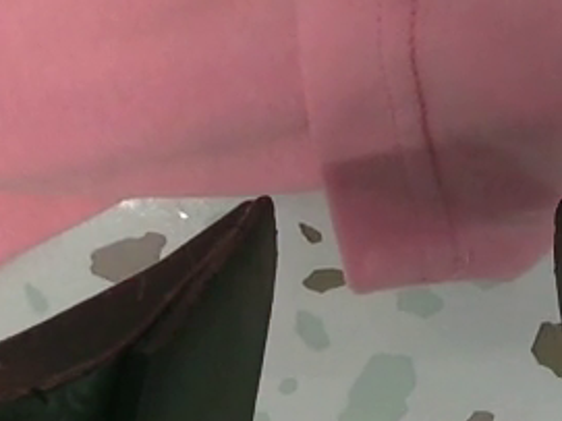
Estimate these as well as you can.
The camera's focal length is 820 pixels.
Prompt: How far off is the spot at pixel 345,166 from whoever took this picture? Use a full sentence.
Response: The camera sees the spot at pixel 345,166 at a depth of 6.5 inches.

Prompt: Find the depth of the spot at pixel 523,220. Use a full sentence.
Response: Measured from the camera, the spot at pixel 523,220 is 6.8 inches away.

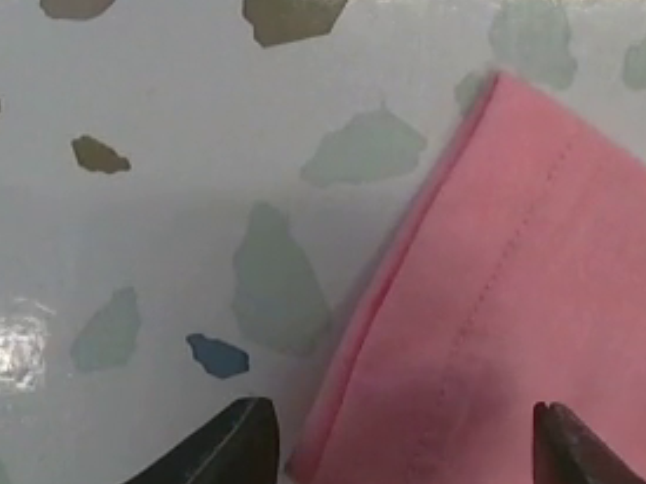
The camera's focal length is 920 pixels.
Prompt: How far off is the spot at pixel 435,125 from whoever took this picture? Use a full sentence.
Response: The camera sees the spot at pixel 435,125 at a depth of 6.0 inches.

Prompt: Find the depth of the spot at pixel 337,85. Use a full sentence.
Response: Measured from the camera, the spot at pixel 337,85 is 5.9 inches away.

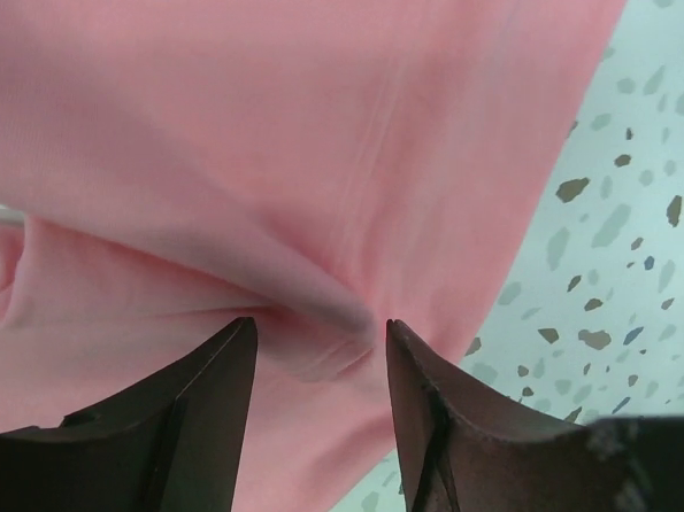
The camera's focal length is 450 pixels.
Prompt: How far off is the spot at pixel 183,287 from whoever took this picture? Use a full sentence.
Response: The camera sees the spot at pixel 183,287 at a depth of 5.8 inches.

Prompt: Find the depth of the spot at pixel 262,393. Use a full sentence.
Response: Measured from the camera, the spot at pixel 262,393 is 7.1 inches away.

